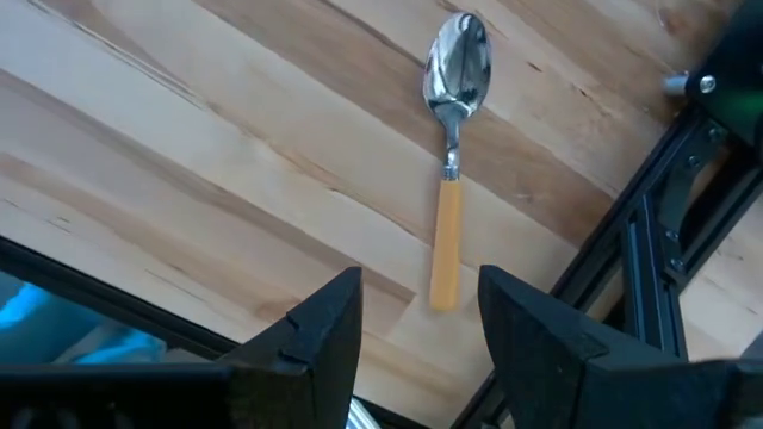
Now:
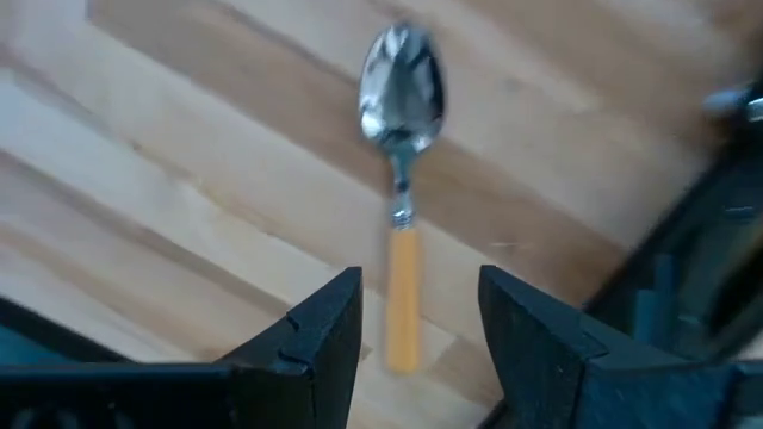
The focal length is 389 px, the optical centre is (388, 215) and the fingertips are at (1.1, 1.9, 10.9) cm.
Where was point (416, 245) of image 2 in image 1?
[459, 196]
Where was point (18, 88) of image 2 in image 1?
[106, 53]
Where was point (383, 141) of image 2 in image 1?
[439, 109]
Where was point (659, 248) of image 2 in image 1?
[639, 193]
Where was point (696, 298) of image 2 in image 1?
[672, 222]
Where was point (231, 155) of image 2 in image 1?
[306, 119]
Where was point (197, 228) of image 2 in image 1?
[266, 186]
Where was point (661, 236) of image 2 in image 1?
[637, 187]
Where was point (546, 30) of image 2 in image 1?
[557, 25]
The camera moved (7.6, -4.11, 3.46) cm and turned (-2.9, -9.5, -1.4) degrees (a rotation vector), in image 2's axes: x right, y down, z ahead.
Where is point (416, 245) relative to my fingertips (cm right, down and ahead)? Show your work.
In image 1: (459, 196)
Lens distortion: small
Corrected for the turn = (459, 196) rotated by (2.9, 9.5, 1.4) degrees = (530, 177)
Parallax in x = 530 - 416 = 114 px
Pixels from centre = 530 - 388 = 142 px
Depth = (focal length * move right - pixels from centre * move ahead) / parallax = (389 * 7.6 - 142 * 3.46) / 114 = (2956.4 - 491.32) / 114 = 2465.08 / 114 = 21.6 cm
Right of the camera = (x - centre x) * depth / focal length = (416 - 388) * 21.6 / 389 = 1.6 cm
Down from the camera = (y - centre y) * depth / focal length = (245 - 215) * 21.6 / 389 = 1.7 cm
Offset = (right, down, depth) - fingertips = (1.6, 1.7, 21.6) - (1.1, 1.9, 10.9) = (0.5, -0.2, 10.7) cm
If I closed now, would that point be between the fingertips? no
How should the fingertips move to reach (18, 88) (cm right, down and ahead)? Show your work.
In image 1: (106, 53)
Lens distortion: small
Corrected for the turn = (106, 53) rotated by (2.9, 9.5, 1.4) degrees = (194, 41)
Parallax in x = 194 - 18 = 176 px
Pixels from centre = 194 - 388 = -194 px
Depth = (focal length * move right - pixels from centre * move ahead) / parallax = (389 * 7.6 - (-194) * 3.46) / 176 = (2956.4 - (-671.24)) / 176 = 3627.64 / 176 = 20.6 cm
Right of the camera ~ -19.9 cm
Down from the camera ~ -6.8 cm
Offset = (right, down, depth) - fingertips = (-19.9, -6.8, 20.6) - (1.1, 1.9, 10.9) = (-21.0, -8.7, 9.7) cm
If I closed now, would that point be between the fingertips? no
